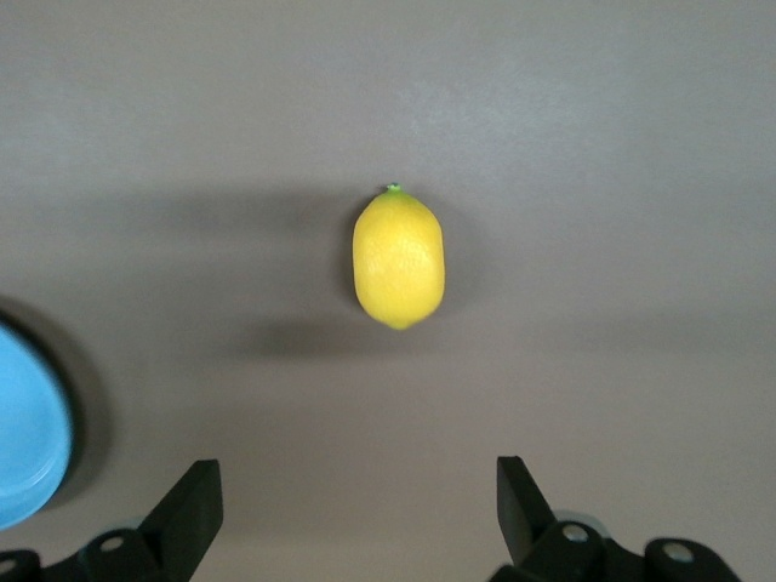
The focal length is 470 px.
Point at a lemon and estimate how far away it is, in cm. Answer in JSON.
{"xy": [397, 233], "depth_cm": 27.5}
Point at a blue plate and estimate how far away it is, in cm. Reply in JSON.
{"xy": [36, 423], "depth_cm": 36.5}
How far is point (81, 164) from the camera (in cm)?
32.4
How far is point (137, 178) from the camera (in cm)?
32.6
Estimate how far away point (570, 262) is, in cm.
33.4
